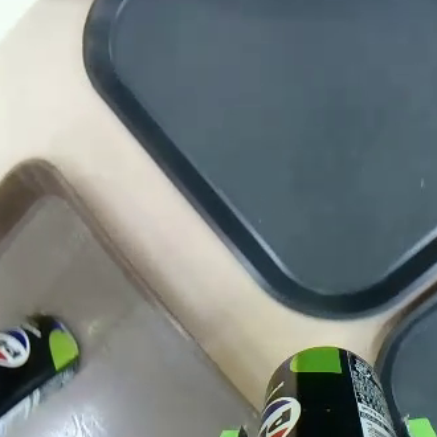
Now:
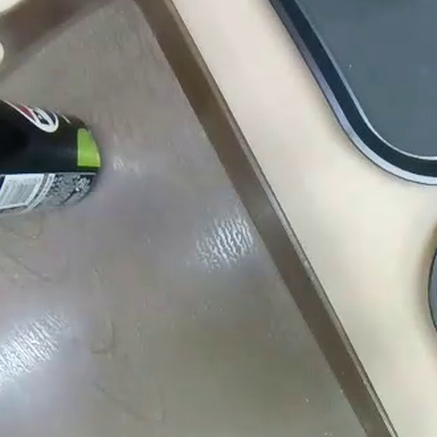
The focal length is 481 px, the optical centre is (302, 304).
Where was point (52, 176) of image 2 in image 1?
[37, 391]
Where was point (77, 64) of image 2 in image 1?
[35, 264]
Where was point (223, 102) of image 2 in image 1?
[158, 284]
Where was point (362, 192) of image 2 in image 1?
[298, 333]
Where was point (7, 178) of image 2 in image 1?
[0, 421]
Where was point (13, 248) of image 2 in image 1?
[33, 415]
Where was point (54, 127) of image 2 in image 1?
[27, 353]
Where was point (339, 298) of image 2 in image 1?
hidden
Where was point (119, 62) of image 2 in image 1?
[68, 259]
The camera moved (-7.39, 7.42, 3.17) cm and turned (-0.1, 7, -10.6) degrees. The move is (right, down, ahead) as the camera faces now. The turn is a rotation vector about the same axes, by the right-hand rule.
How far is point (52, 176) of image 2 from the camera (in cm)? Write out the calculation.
In image 1: (37, 391)
Lens distortion: too large to triangulate
Estimated depth ≈ 18.7 cm
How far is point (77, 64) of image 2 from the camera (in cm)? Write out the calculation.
In image 1: (35, 264)
Lens distortion: too large to triangulate
Estimated depth ≈ 22.8 cm
